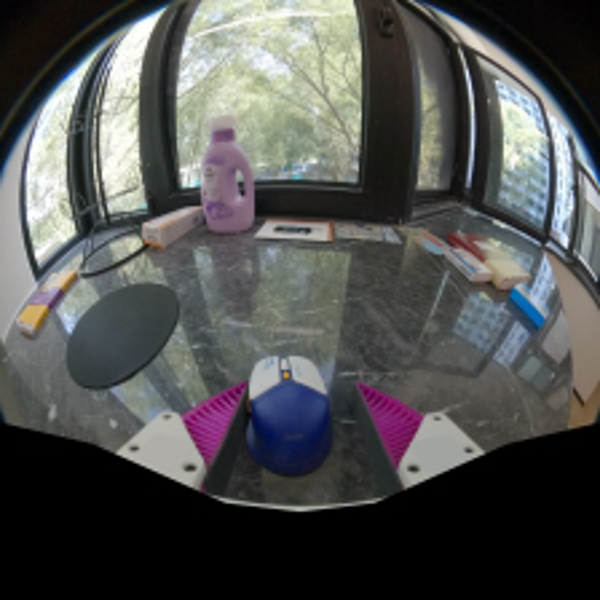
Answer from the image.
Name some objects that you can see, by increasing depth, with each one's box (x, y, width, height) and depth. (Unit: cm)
black round mouse pad: [67, 284, 112, 104]; 24.5 cm
yellow box: [142, 206, 62, 43]; 43.4 cm
purple detergent bottle: [201, 115, 53, 118]; 46.7 cm
white card: [254, 220, 78, 21]; 50.6 cm

